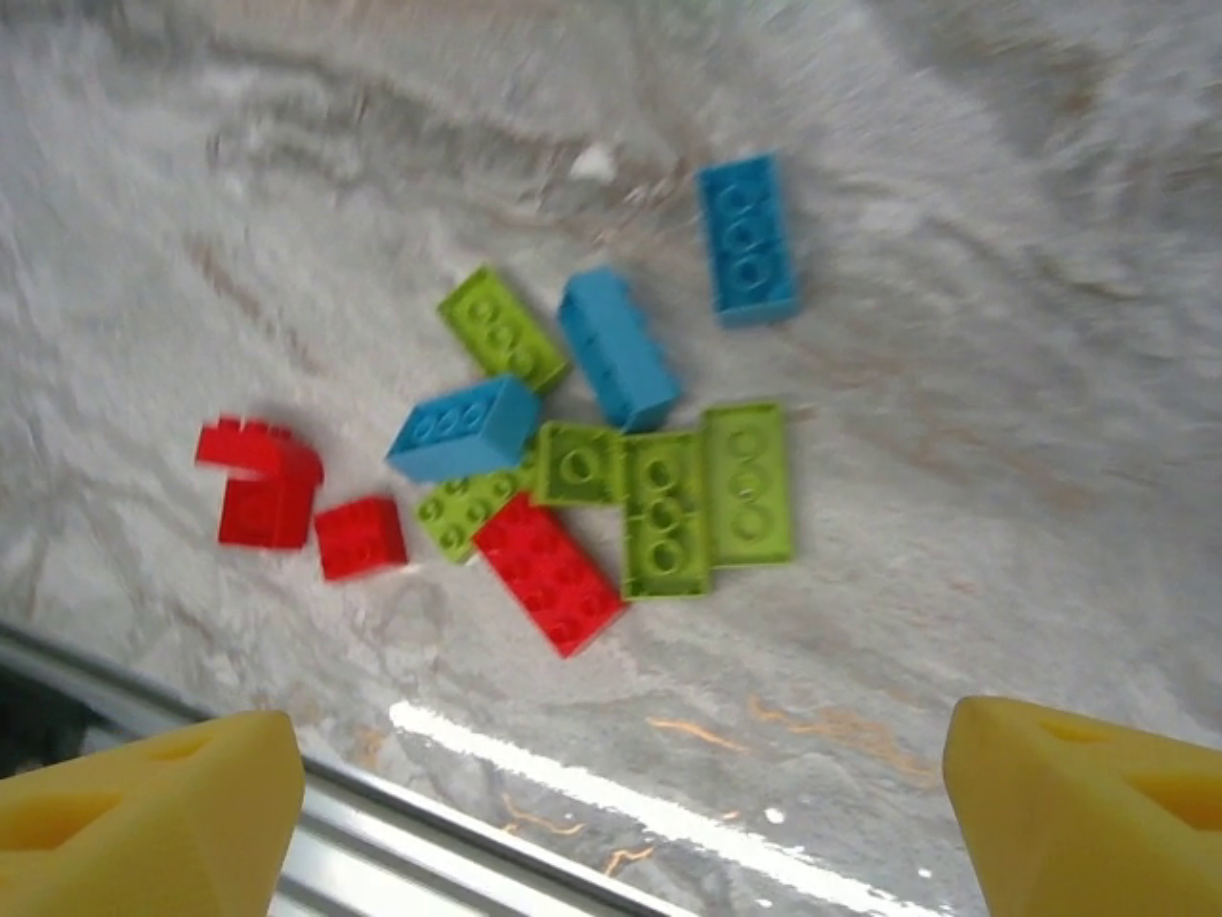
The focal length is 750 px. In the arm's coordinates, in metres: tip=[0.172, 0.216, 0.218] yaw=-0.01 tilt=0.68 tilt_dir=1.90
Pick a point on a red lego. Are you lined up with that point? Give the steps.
Red lego: at (545, 568)
Spot straight below the gripper: (762, 645)
Error right in the image: about -0.083 m
Error up in the image: about 0.032 m
Image right, in the arm's axes = (cos(yaw), sin(yaw)) = (cos(-0.01), sin(-0.01)) = (1.000, -0.010)
Image up, in the arm's axes = (-sin(yaw), cos(yaw)) = (0.010, 1.000)
Move = error right * image right + error up * image up = -0.083 * (1.000, -0.010) + 0.032 * (0.010, 1.000) = (-0.083, 0.033) m
New position = tip + move = (0.172, 0.216) + (-0.083, 0.033) = (0.089, 0.249) m
Distance to move = sqrt((-0.083)^2 + 0.033^2) = 0.089 m
Lined up (within 0.02 m)? 0.089 >= 0.02, so no
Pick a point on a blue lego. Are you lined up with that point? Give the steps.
Blue lego: at (739, 191)
Spot straight below the gripper: (762, 645)
Error right in the image: about 0.003 m
Error up in the image: about 0.179 m
Image right, in the arm's axes = (cos(yaw), sin(yaw)) = (cos(-0.01), sin(-0.01)) = (1.000, -0.010)
Image up, in the arm's axes = (-sin(yaw), cos(yaw)) = (0.010, 1.000)
Move = error right * image right + error up * image up = 0.003 * (1.000, -0.010) + 0.179 * (0.010, 1.000) = (0.005, 0.179) m
New position = tip + move = (0.172, 0.216) + (0.005, 0.179) = (0.177, 0.395) m
Distance to move = sqrt(0.005^2 + 0.179^2) = 0.179 m
Lined up (within 0.02 m)? 0.179 >= 0.02, so no
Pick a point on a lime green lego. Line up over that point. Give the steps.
Lime green lego: at (485, 316)
Spot straight below the gripper: (762, 645)
Error right in the image: about -0.112 m
Error up in the image: about 0.145 m
Image right, in the arm's axes = (cos(yaw), sin(yaw)) = (cos(-0.01), sin(-0.01)) = (1.000, -0.010)
Image up, in the arm's axes = (-sin(yaw), cos(yaw)) = (0.010, 1.000)
Move = error right * image right + error up * image up = -0.112 * (1.000, -0.010) + 0.145 * (0.010, 1.000) = (-0.111, 0.146) m
New position = tip + move = (0.172, 0.216) + (-0.111, 0.146) = (0.061, 0.362) m
Distance to move = sqrt((-0.111)^2 + 0.146^2) = 0.183 m
Lined up before the move (within 0.02 m)? 0.183 >= 0.02, so no
